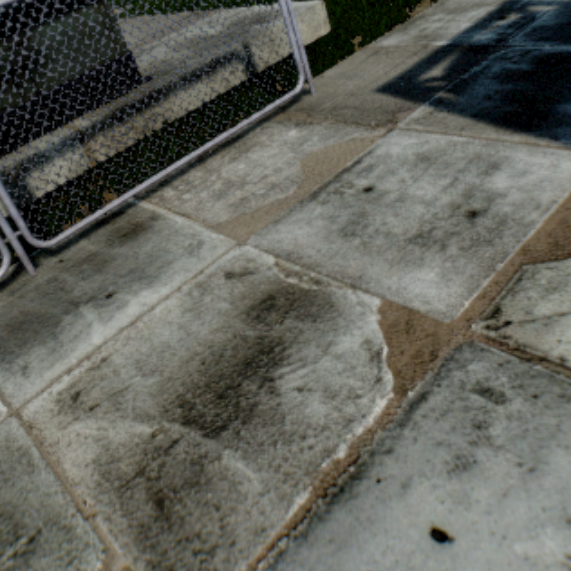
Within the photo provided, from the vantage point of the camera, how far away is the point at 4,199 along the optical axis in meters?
4.69

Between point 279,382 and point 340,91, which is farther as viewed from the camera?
point 340,91

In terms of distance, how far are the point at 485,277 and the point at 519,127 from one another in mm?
1954

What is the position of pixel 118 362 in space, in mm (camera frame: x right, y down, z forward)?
(-1100, 474, 3847)

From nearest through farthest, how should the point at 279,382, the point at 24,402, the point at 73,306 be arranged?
the point at 279,382, the point at 24,402, the point at 73,306

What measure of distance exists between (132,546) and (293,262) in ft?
6.75

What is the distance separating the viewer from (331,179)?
4.98 m

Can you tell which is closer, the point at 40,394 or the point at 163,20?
the point at 40,394

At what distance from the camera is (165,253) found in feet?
15.6

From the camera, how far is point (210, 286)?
13.9 feet

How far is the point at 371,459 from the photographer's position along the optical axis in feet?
9.27

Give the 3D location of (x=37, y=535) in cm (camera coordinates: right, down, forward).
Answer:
(-122, 119, 299)

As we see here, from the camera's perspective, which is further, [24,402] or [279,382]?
[24,402]

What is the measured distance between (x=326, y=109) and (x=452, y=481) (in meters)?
4.58

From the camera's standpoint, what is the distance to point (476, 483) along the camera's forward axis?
2614mm

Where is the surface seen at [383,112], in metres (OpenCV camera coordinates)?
(1.00, -1.79, 5.77)

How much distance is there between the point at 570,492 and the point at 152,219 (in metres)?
3.94

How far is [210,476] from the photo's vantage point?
2991mm

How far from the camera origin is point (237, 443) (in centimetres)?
310

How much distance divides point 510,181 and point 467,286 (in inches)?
46.5

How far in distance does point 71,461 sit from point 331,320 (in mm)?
1664

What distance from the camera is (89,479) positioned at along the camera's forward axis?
317cm

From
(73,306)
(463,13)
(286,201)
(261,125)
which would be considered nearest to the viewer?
(73,306)
